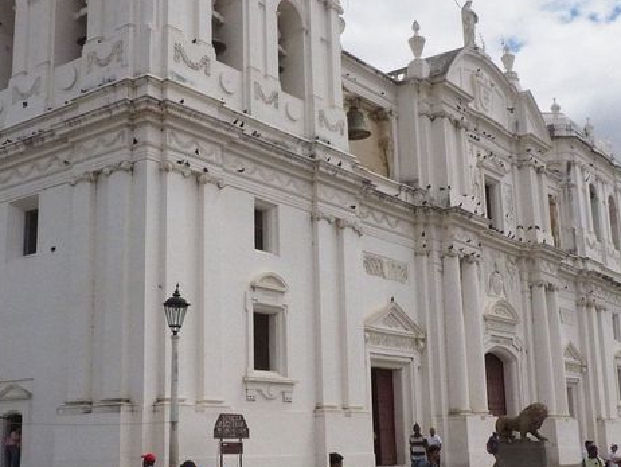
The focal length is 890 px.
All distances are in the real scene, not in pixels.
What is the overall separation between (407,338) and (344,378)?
4.37 meters

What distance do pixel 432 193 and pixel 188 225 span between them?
11.5 meters

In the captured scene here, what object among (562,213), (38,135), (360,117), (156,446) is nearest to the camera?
(156,446)

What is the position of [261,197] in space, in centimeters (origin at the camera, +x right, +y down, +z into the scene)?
(-122, -90, 2212)

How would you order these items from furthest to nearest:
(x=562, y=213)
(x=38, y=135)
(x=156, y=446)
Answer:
(x=562, y=213), (x=38, y=135), (x=156, y=446)

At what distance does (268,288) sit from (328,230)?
10.2 ft

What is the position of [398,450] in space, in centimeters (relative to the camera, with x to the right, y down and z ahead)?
(260, 641, 2641)

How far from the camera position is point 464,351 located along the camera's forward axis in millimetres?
27990

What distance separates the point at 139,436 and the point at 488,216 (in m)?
18.8

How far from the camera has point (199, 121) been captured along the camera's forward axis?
789 inches

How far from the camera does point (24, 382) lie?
66.4 feet

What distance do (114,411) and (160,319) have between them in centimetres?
207

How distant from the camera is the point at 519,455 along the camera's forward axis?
73.8 ft

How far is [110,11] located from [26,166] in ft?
14.0

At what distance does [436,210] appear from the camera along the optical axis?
1124 inches

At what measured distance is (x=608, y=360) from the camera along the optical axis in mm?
39476

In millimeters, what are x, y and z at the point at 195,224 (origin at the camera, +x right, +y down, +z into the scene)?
(-2582, -211, 19985)

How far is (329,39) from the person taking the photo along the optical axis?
25.6 meters

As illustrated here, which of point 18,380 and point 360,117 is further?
point 360,117

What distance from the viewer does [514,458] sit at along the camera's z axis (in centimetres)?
2258

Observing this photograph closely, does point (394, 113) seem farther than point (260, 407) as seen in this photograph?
Yes

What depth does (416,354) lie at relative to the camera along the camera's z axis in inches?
1067
